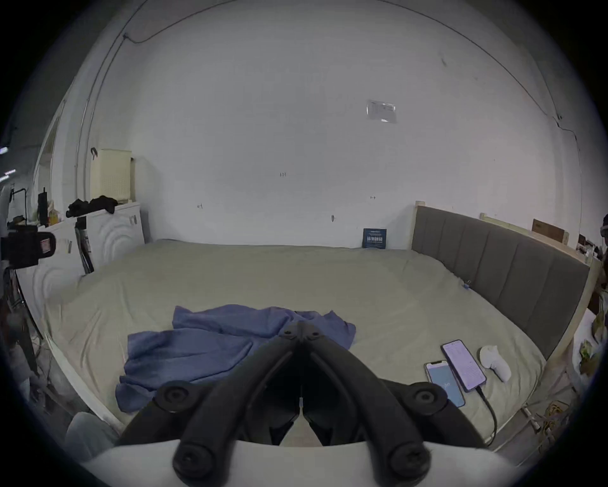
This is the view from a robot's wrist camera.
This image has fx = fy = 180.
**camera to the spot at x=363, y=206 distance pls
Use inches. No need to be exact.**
From the viewpoint of this photo, the spot at x=363, y=206 is 46 inches away.

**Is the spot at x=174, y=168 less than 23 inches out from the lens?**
no

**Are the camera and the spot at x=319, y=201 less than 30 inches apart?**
no

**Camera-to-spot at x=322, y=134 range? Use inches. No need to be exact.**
The distance between the camera and the spot at x=322, y=134 comes out to 41 inches.

